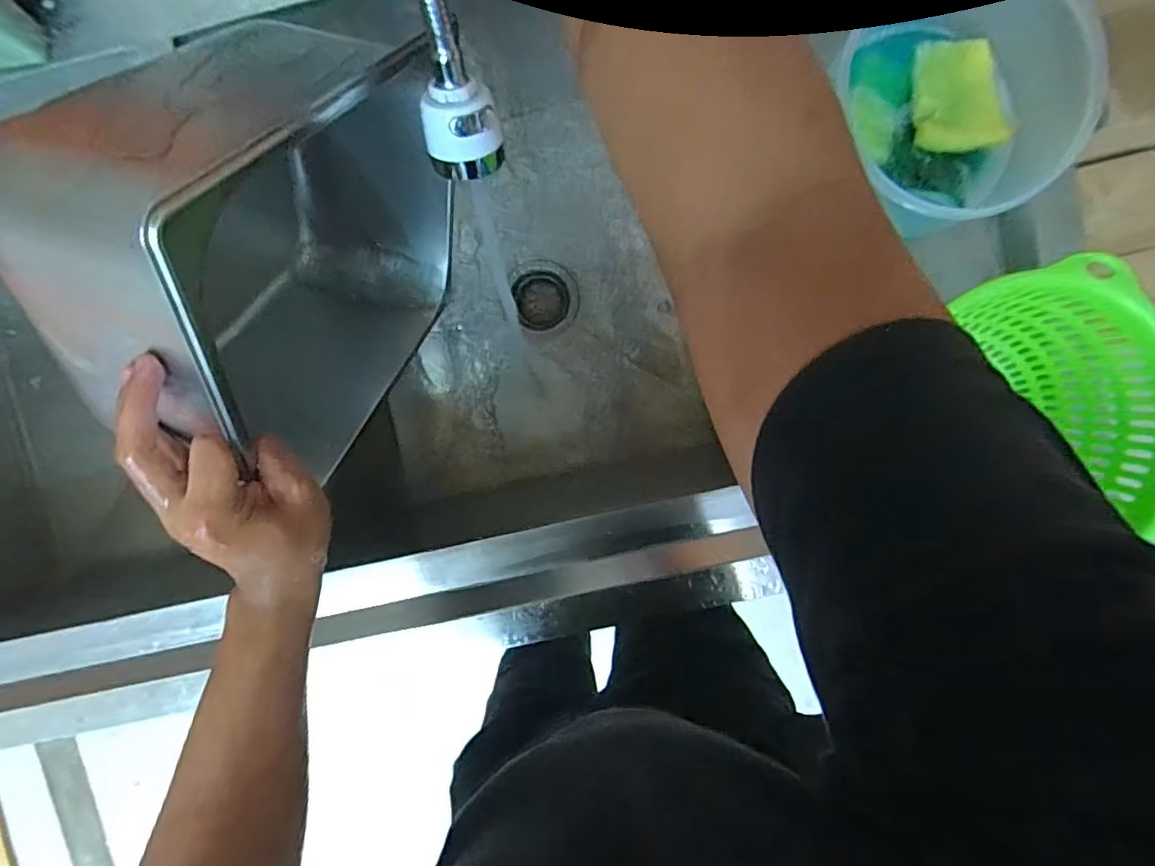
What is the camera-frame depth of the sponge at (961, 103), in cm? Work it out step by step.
Opposite edges: (961, 39), (961, 154)
True size across the view ≈ 8.8 cm
Size in the image = 154 - 39 = 115 px
Focal length ≈ 580 px
Distance = focal length × true size / size in the image = 580 × 8.8 / 115 = 44.4 cm
